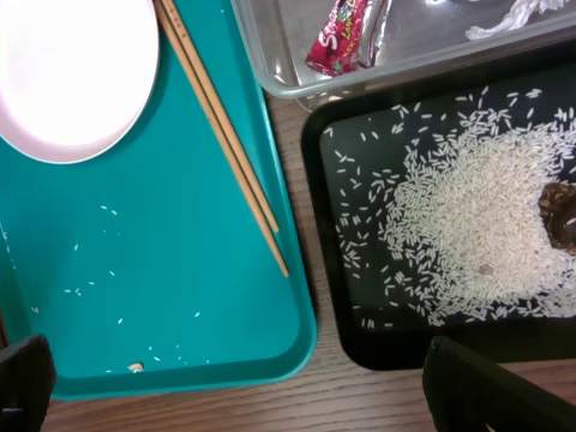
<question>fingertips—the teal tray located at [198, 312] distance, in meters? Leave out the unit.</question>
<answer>0.251</answer>
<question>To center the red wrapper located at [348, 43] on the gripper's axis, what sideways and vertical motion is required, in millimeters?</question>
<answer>74 to the right and 67 up</answer>
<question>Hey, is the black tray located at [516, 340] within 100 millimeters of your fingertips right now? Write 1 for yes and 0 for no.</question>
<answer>0</answer>
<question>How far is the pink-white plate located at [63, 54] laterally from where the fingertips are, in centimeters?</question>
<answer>15.2 to the left</answer>
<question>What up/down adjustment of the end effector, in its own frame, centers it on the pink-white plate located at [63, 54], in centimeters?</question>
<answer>5.8 up</answer>
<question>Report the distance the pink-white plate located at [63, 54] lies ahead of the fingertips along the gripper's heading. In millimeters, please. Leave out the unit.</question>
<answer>289</answer>
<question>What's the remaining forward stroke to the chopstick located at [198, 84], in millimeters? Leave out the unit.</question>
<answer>247</answer>
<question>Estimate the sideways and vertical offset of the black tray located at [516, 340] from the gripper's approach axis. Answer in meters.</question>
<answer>0.193 to the right and 0.119 down</answer>
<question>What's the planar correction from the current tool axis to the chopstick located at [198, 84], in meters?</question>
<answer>0.031 to the left and 0.037 up</answer>
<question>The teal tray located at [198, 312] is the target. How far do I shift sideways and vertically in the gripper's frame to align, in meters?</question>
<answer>0.034 to the left and 0.147 down</answer>
